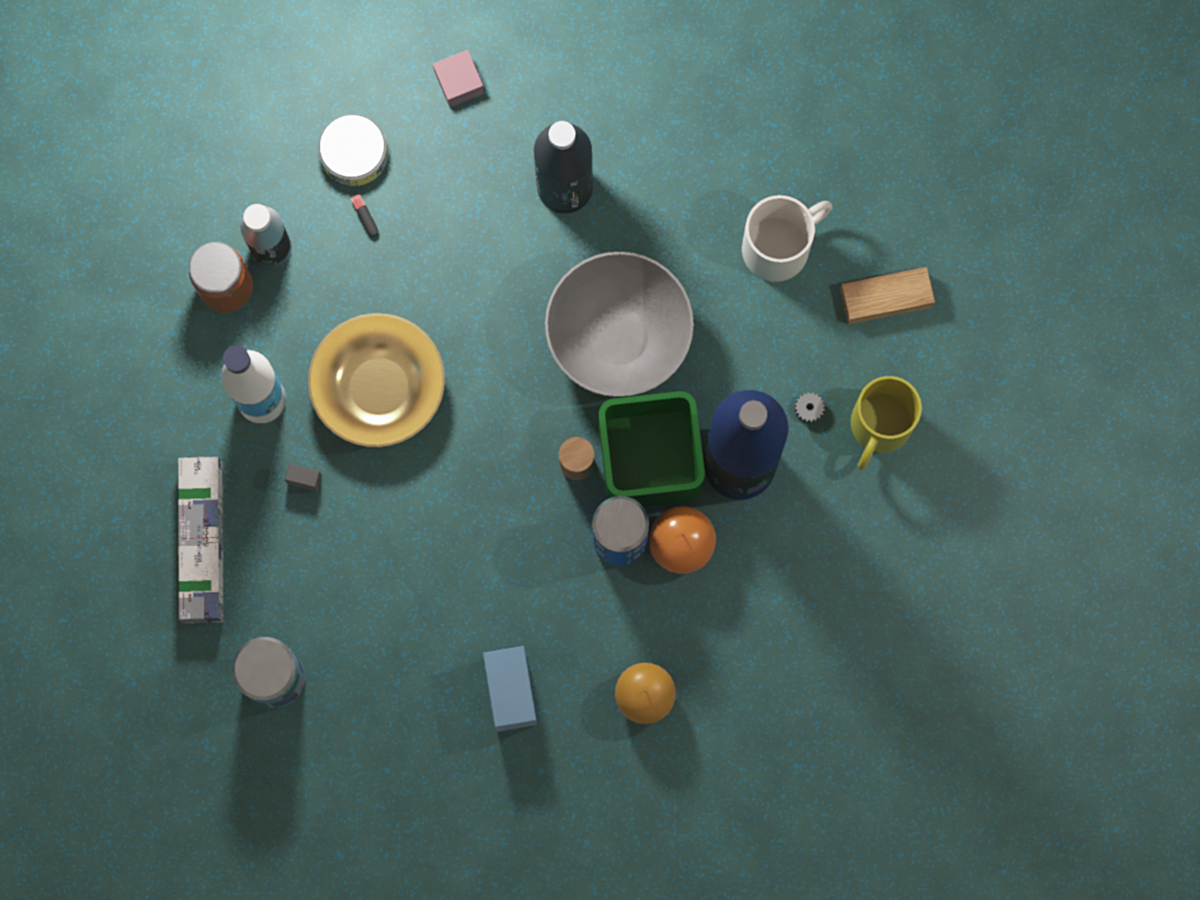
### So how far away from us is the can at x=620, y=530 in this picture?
10.3 feet

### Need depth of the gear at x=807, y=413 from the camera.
10.8 feet

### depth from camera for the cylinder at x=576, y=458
10.6 feet

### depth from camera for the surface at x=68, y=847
10.5 feet

